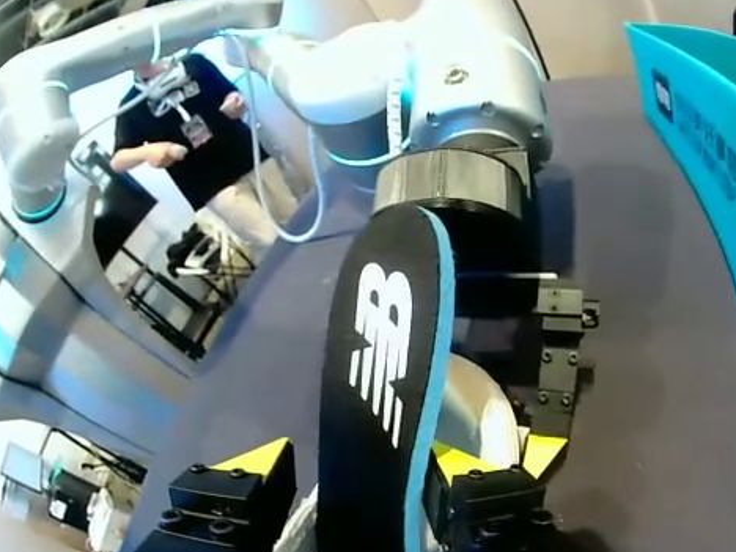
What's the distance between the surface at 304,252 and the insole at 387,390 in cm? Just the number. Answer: 42.3
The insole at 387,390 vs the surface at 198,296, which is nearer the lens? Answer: insole at 387,390
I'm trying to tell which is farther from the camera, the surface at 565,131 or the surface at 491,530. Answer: surface at 565,131
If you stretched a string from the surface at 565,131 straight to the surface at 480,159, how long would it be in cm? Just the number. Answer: 38.2
